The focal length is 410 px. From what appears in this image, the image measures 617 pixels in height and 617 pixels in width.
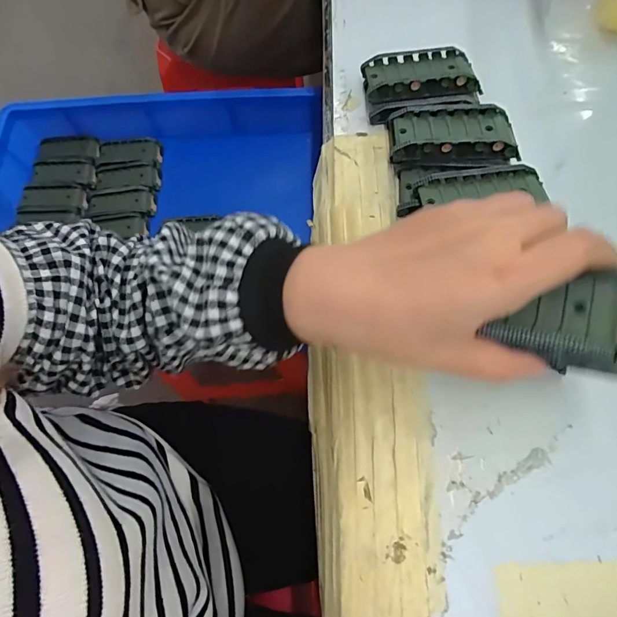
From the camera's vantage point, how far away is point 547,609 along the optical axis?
0.23 metres

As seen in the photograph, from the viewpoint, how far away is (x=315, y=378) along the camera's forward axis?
28.5cm

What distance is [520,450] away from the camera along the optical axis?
0.26 meters

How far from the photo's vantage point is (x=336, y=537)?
0.24 meters

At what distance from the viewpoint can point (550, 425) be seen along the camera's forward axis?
26.2 cm

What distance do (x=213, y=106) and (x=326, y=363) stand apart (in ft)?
1.62

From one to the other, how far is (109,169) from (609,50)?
64.3 cm

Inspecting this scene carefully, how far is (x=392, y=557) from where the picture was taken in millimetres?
238

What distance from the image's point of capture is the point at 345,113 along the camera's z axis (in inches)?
14.32

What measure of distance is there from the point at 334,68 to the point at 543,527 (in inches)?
15.78

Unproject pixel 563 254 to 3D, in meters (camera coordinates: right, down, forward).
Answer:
(0.111, -0.024, 0.178)

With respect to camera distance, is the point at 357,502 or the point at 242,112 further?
the point at 242,112

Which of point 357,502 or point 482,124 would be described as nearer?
point 357,502

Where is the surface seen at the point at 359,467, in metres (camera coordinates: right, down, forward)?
(0.032, 0.099, 0.253)

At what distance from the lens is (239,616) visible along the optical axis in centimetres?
35.0

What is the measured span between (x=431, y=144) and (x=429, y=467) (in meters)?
0.23

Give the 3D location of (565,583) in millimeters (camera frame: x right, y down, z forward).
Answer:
(146, 156, 231)

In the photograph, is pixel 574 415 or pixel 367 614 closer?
pixel 367 614

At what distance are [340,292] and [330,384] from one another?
104 millimetres

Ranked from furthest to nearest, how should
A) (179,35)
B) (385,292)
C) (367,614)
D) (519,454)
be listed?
(179,35)
(519,454)
(367,614)
(385,292)

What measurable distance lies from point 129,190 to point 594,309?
1.976ft

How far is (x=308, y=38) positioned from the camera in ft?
2.34

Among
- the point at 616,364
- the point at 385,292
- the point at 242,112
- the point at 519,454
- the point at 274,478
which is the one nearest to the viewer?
the point at 385,292
